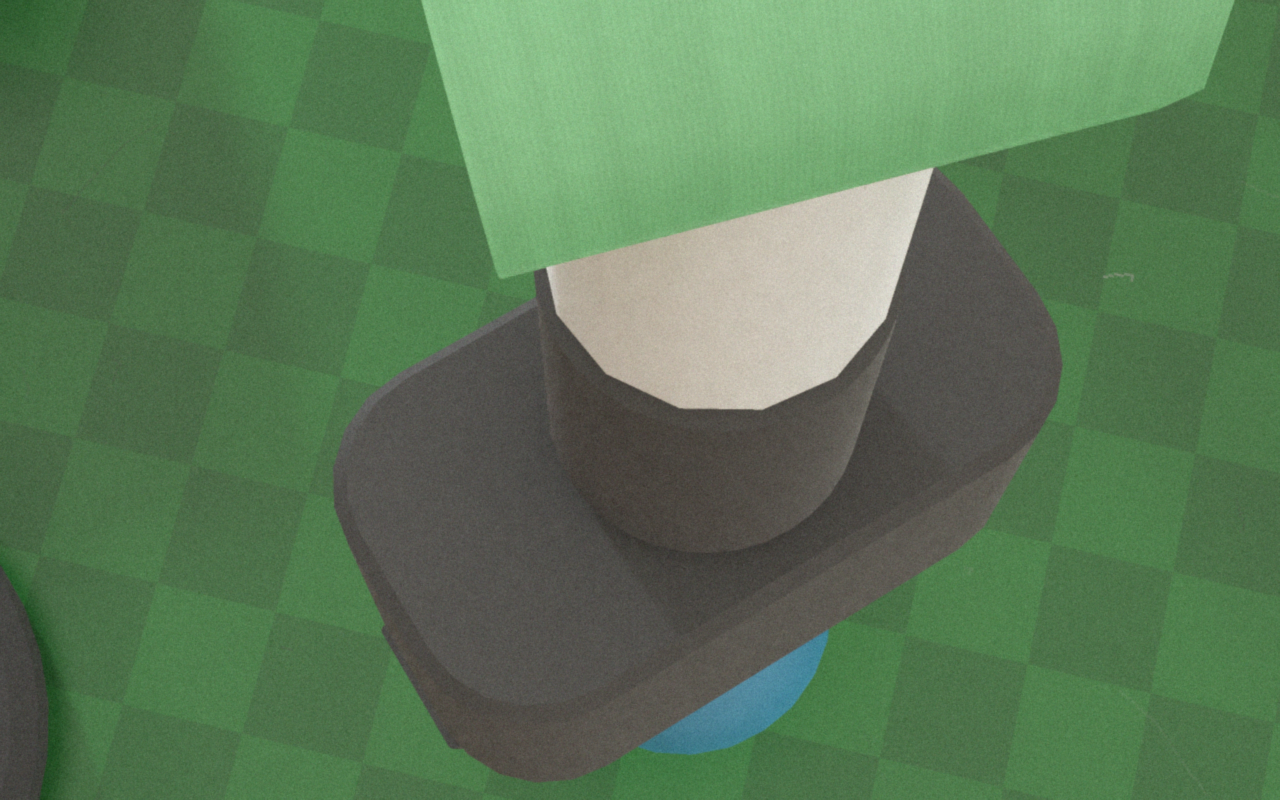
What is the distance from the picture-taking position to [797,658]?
0.356 m

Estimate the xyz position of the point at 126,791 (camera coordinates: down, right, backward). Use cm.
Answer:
(9.4, -12.4, -47.2)

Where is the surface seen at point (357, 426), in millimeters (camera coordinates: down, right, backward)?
(4, -40, -275)

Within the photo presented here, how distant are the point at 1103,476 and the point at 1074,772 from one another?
2.86 inches

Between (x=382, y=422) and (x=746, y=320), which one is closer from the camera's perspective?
(x=746, y=320)

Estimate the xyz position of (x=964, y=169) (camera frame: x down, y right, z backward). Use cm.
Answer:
(-5.9, 8.3, -50.0)

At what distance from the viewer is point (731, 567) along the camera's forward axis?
0.268m

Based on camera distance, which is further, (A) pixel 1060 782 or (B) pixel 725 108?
(A) pixel 1060 782

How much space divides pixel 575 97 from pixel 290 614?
35.8 cm

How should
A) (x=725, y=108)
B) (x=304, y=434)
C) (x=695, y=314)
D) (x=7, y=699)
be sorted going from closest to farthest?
(x=725, y=108) → (x=695, y=314) → (x=7, y=699) → (x=304, y=434)

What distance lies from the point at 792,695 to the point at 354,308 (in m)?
0.184

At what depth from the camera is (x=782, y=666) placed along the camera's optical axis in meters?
0.354

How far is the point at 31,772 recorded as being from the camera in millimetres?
460

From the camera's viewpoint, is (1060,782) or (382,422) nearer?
(382,422)

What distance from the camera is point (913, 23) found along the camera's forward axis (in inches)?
5.52

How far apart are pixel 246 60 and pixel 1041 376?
293mm

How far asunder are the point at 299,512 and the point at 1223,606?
0.747 ft

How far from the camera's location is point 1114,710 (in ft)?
1.552

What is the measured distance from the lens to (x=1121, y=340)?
1.611 ft

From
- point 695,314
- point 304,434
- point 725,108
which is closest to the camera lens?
point 725,108

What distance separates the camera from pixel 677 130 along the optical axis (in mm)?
142

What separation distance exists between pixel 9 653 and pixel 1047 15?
14.82 inches

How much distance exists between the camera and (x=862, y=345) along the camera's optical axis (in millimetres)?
220
